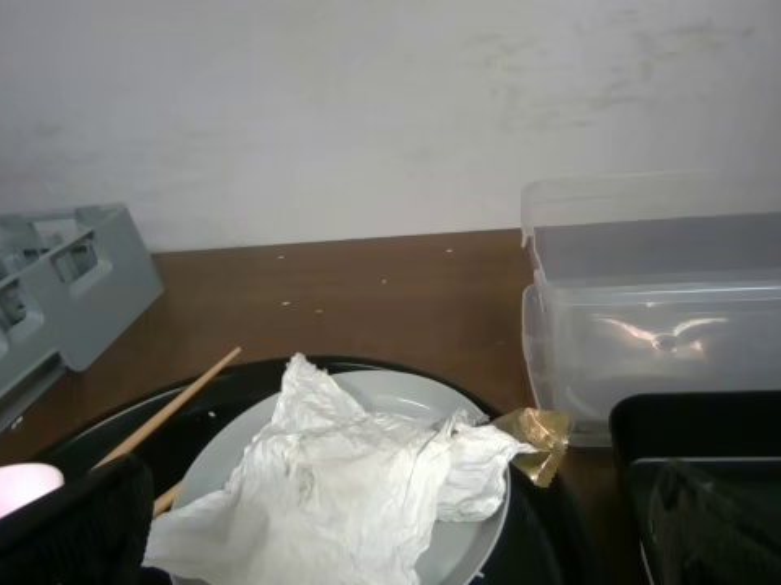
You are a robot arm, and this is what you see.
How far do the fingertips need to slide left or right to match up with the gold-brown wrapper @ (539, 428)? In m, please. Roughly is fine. 0.07 to the right
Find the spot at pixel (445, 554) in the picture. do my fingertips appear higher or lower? higher
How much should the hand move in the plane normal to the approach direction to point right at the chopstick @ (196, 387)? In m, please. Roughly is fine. 0.15 to the left, then 0.15 down
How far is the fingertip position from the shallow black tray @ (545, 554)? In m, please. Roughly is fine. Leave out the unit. 0.20
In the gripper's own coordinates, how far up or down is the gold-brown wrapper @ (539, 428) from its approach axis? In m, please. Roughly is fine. 0.11 down
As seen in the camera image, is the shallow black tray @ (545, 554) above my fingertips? no
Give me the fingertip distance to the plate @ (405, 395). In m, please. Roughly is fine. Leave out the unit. 0.27
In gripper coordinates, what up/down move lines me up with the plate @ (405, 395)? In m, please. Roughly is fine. 0.14 down
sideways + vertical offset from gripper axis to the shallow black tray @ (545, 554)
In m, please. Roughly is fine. 0.07 to the right, then 0.15 down
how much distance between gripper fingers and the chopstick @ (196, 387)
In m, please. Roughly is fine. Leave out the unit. 0.33
